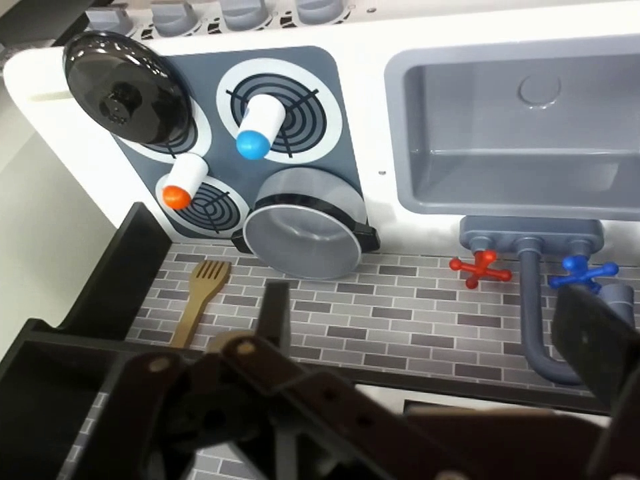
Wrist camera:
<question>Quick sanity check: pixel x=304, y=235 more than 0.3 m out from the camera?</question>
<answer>Yes</answer>
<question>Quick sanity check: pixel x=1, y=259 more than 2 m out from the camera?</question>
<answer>No</answer>
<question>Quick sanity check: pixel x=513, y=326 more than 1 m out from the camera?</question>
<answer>No</answer>
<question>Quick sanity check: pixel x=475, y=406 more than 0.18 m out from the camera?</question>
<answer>Yes</answer>
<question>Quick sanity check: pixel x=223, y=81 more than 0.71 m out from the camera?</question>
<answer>No</answer>
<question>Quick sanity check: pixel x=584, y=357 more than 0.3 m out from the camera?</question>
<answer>No</answer>
